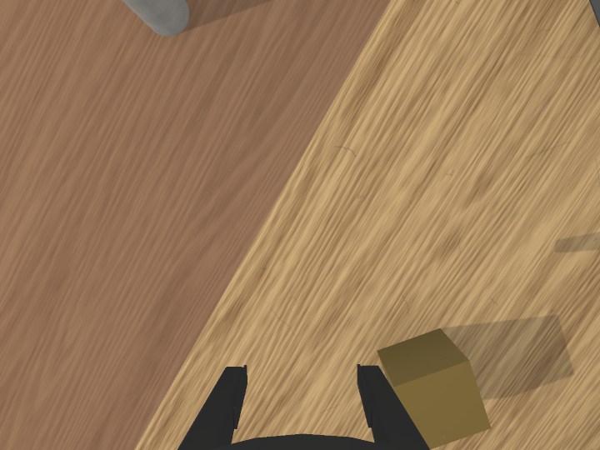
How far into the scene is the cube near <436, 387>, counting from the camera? ~0.197 meters
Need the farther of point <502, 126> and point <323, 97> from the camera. Point <323, 97>
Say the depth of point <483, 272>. ~0.229 meters
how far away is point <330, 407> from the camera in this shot ~0.239 meters
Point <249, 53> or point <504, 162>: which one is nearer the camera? Point <504, 162>
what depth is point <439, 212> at ~0.223 meters
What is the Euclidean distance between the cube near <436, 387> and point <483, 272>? ~0.072 meters
